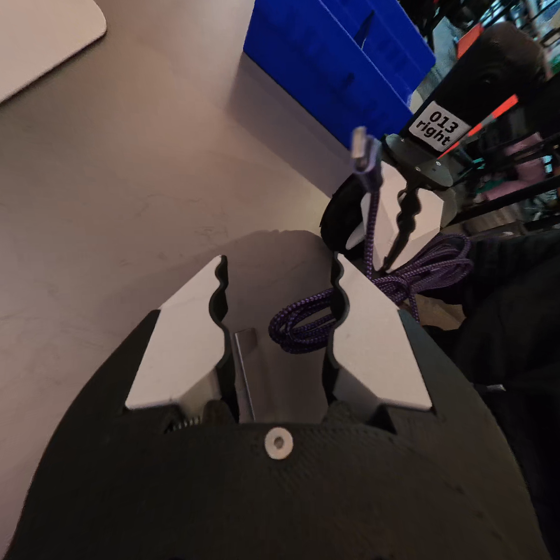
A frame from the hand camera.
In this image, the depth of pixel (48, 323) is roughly 17.0 centimetres.
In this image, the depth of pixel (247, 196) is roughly 27.8 centimetres.
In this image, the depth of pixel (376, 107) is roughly 32.4 centimetres.
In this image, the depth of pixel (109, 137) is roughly 21.5 centimetres.
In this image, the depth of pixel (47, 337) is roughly 16.8 centimetres.
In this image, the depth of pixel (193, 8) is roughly 29.3 centimetres.
